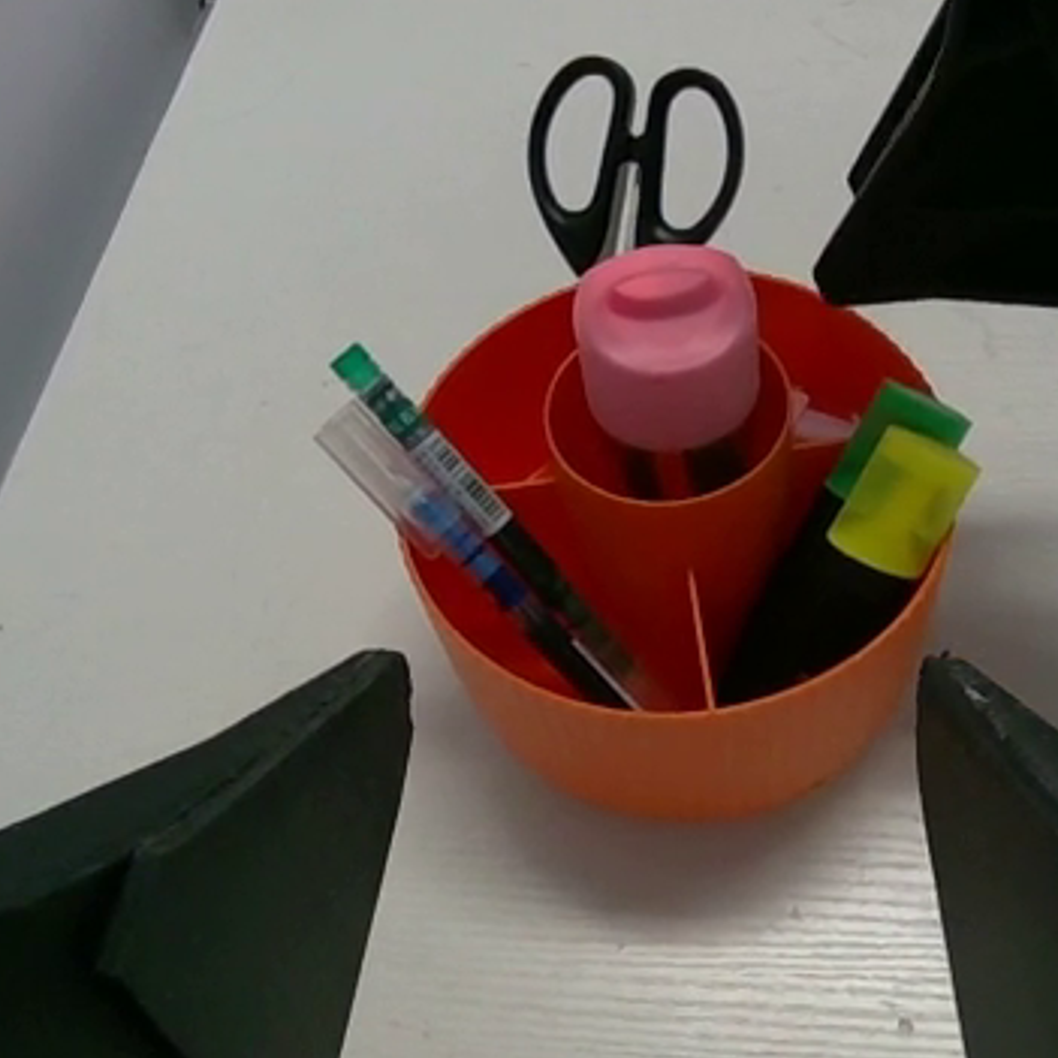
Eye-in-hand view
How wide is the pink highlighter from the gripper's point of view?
Approximately 4.0 centimetres

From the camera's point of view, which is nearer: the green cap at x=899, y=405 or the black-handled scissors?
The green cap

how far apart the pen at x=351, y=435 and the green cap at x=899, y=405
Approximately 13.7 centimetres

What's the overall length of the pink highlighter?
Approximately 6.0 centimetres

